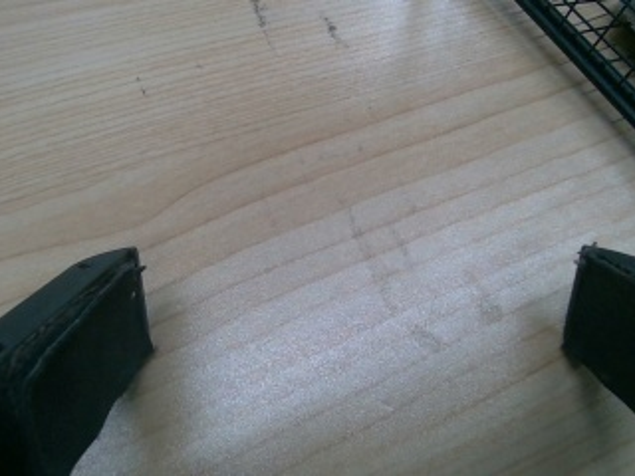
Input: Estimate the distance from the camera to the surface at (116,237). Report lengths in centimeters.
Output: 10.6
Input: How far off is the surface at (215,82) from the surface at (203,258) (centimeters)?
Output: 5.9
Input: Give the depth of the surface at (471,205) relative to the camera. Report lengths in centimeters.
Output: 11.2
